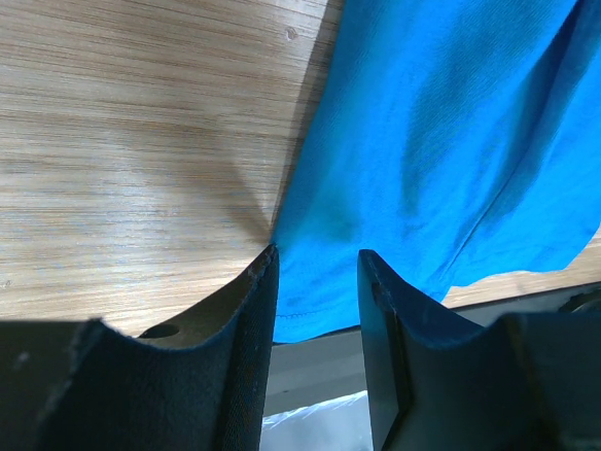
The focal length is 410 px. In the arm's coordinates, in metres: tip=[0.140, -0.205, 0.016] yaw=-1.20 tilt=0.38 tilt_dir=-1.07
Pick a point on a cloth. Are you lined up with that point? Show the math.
Cloth: pixel (485, 122)
Going straight down, the gripper lands at: (315, 246)
Offset right in the image ≈ 0.059 m
Offset up in the image ≈ 0.042 m
Image right, in the arm's axes = (cos(yaw), sin(yaw)) = (cos(-1.20), sin(-1.20)) = (0.362, -0.932)
Image up, in the arm's axes = (-sin(yaw), cos(yaw)) = (0.932, 0.362)
Move = offset right * image right + offset up * image up = 0.059 * (0.362, -0.932) + 0.042 * (0.932, 0.362) = (0.061, -0.040) m
Goal = tip + move = (0.140, -0.205) + (0.061, -0.040) = (0.201, -0.245) m
Length of the move = sqrt(0.061^2 + (-0.040)^2) = 0.073 m
Lined up (within 0.02 m)? 0.073 >= 0.02, so no
